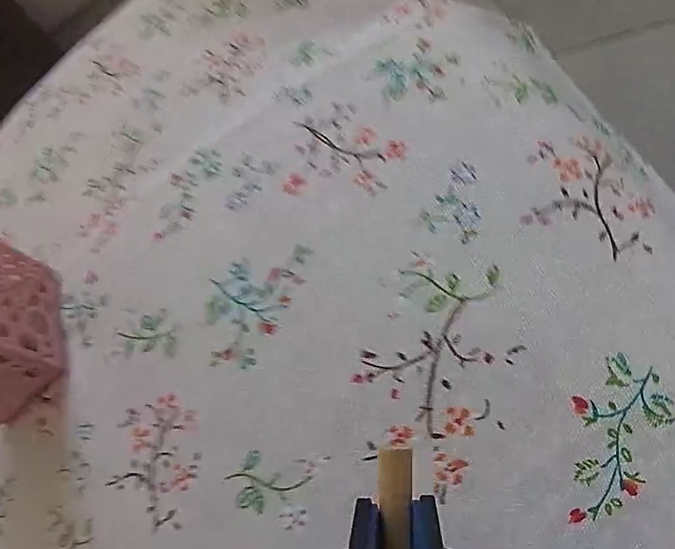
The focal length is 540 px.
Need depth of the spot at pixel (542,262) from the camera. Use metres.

Somewhere near 0.175 metres.

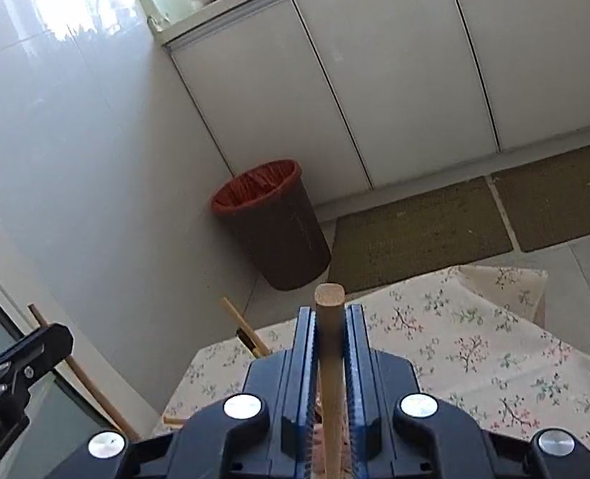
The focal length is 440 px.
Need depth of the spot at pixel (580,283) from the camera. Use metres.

Somewhere near 0.779 metres.

